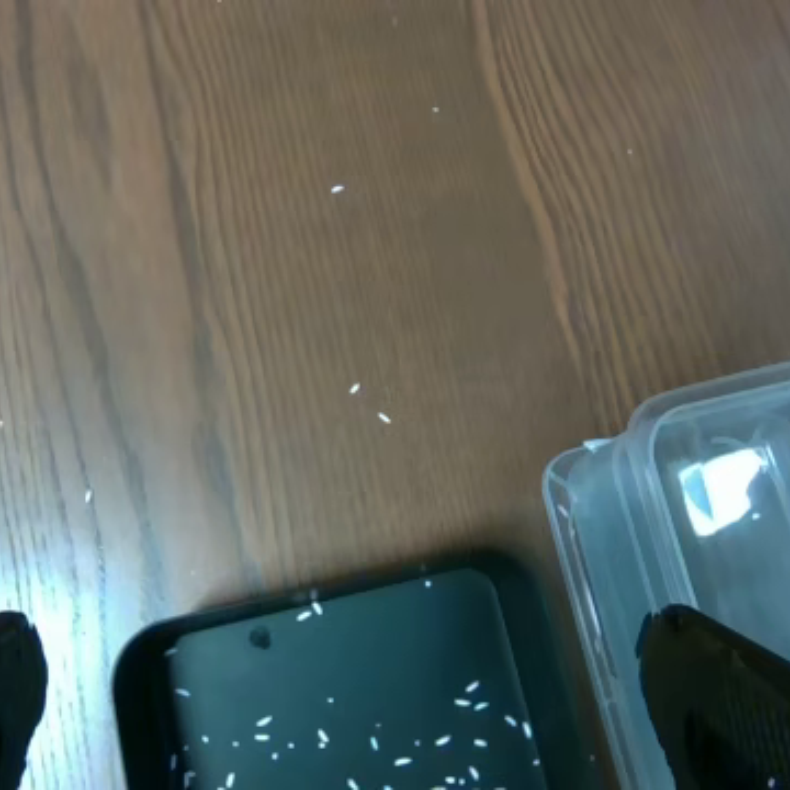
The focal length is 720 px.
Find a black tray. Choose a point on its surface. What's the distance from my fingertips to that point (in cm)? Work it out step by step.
Where the fingertips would meet: at (329, 649), depth ≈ 9.5 cm
Black tray: at (347, 666), depth ≈ 33.1 cm
Ahead = object depth - fingertip depth = 33.1 - 9.5 = 23.6 cm
Right of the fingertips ≈ 0.6 cm
Down from the fingertips ≈ 9.2 cm
Straight-line distance = √(ahead² + right² + down²) = √(23.6² + 0.6² + 9.2²) = 25.3 cm
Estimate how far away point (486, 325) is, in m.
0.374
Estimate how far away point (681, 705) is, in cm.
8.6
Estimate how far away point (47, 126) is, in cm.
38.2
